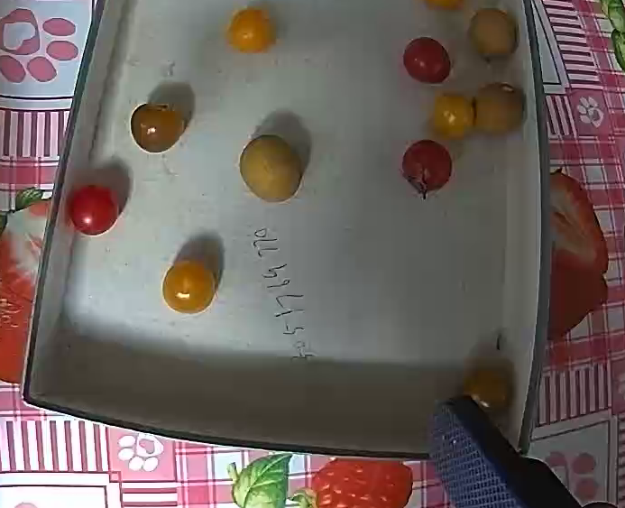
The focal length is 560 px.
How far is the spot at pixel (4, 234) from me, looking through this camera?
Somewhere near 0.223 m.
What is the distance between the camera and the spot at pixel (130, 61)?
Roughly 0.250 m.
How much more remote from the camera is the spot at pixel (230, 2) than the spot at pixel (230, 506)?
About 0.035 m.
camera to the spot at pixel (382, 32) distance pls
0.272 m or so.
